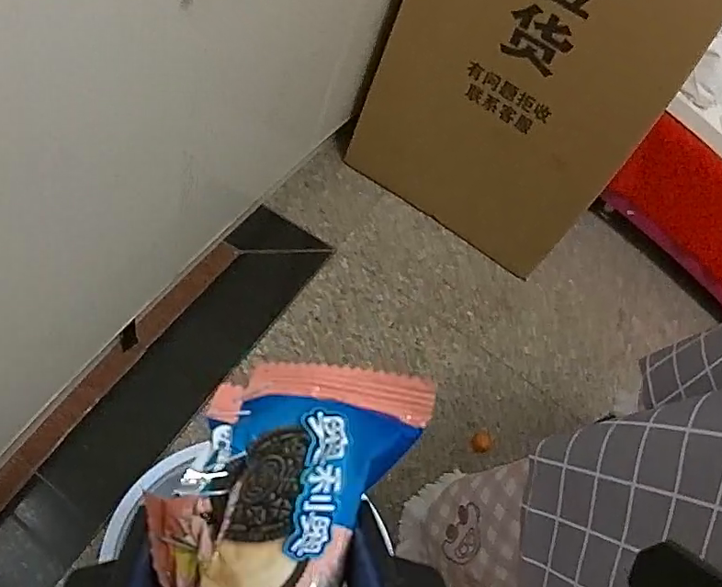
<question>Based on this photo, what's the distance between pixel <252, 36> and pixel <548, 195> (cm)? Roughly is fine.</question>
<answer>The distance is about 62 cm.</answer>
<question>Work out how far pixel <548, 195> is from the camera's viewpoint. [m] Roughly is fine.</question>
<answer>Approximately 0.97 m.</answer>
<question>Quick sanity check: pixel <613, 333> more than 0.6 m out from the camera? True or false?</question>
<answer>true</answer>
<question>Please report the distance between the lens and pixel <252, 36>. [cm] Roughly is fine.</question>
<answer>Around 55 cm.</answer>
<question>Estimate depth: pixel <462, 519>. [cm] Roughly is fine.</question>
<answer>48 cm, roughly.</answer>
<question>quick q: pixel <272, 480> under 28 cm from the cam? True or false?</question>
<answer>true</answer>
